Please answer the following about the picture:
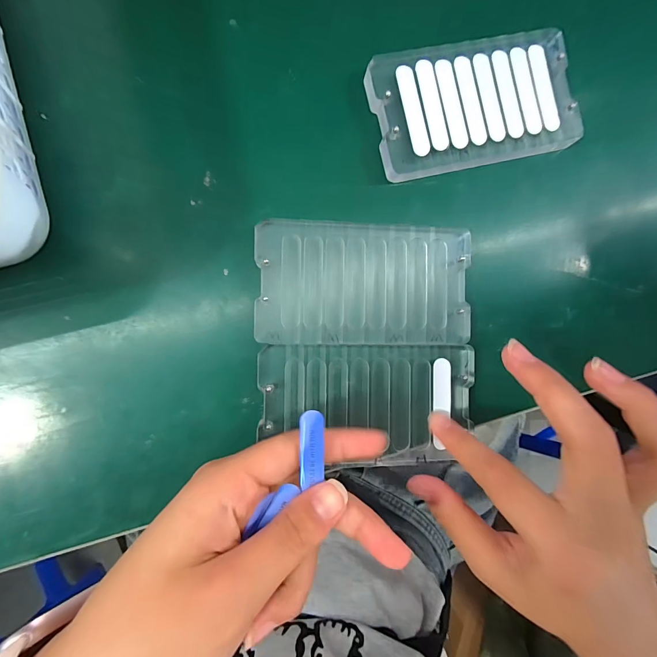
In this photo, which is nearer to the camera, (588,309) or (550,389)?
(550,389)

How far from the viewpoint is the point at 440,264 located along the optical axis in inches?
7.65

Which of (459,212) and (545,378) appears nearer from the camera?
(545,378)

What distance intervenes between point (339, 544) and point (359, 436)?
18.1 centimetres

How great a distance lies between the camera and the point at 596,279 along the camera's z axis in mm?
217

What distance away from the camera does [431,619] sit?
0.282 metres

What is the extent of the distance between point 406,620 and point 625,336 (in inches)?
10.61

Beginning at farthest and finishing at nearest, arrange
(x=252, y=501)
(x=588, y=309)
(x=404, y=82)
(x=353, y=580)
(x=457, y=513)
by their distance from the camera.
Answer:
1. (x=353, y=580)
2. (x=588, y=309)
3. (x=404, y=82)
4. (x=457, y=513)
5. (x=252, y=501)

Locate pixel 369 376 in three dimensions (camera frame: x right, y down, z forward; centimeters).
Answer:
(2.3, 2.7, 19.1)

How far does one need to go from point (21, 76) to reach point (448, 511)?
317 millimetres

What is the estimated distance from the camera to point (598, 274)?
0.218 meters

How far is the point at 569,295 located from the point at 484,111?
4.92 inches

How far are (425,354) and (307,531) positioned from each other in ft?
0.362

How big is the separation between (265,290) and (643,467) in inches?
7.40

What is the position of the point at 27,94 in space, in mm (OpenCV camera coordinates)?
(-159, -124, 178)

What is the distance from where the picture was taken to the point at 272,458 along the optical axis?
0.141 metres

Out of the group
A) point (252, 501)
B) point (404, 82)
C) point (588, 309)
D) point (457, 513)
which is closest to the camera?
point (252, 501)

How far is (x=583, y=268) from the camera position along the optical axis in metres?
0.215

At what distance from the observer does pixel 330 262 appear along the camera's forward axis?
18.8cm

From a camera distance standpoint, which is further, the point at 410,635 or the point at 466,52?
the point at 410,635

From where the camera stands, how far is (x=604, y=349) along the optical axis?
0.217m

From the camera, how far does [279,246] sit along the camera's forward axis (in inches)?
7.28

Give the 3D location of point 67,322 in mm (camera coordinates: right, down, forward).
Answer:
(-142, -3, 184)
